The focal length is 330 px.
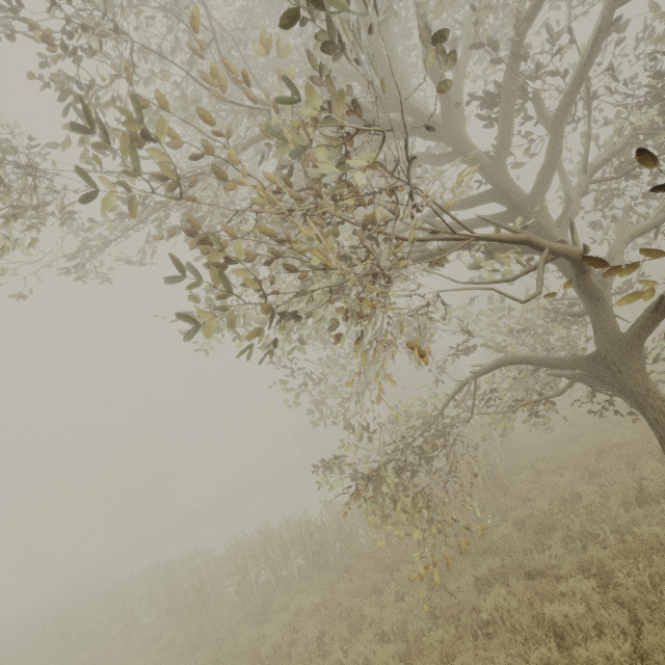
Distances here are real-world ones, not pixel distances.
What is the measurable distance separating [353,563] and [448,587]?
3.21 metres

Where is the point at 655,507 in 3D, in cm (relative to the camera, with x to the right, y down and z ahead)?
(654, 355, 674)

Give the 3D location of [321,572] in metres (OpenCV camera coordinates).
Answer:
(-0.35, 7.79, 10.81)

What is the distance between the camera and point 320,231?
3.00 metres

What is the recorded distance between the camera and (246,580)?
10.7m

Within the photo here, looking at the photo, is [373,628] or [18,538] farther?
[18,538]

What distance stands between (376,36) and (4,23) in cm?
567

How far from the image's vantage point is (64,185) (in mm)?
4078

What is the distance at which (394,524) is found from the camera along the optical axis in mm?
6125

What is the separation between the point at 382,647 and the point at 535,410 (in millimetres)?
5519

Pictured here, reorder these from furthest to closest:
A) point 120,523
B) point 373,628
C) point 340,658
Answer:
point 120,523 > point 373,628 > point 340,658

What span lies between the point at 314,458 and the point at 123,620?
2714 centimetres

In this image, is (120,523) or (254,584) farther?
(120,523)

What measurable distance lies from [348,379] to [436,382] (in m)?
2.67

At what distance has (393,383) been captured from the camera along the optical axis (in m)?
3.31

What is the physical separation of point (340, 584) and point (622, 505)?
7161 millimetres

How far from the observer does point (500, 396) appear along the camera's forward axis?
24.7ft

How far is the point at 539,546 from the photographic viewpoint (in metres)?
7.26

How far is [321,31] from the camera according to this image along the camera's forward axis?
7.91ft

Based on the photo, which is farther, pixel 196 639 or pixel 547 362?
pixel 196 639

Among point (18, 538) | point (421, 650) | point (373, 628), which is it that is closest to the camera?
point (421, 650)

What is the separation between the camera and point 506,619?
19.2 ft

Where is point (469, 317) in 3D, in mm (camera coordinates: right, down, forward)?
(3772, -416, 9180)
